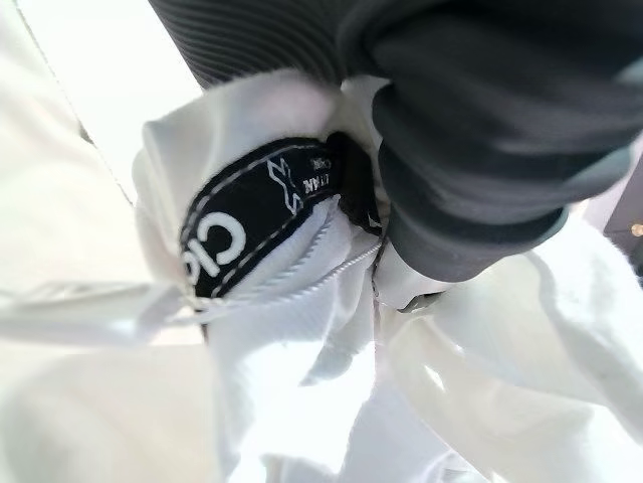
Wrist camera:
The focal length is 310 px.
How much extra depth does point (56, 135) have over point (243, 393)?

About 11.9 in.

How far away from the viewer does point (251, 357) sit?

About 3.0 in.

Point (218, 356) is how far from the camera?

About 3.0 in.

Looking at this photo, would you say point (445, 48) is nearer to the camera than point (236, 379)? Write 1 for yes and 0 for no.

1

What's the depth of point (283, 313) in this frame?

About 3.0 in.

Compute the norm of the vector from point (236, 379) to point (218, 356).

About 0.3 in.

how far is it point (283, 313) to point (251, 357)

About 0.5 in.

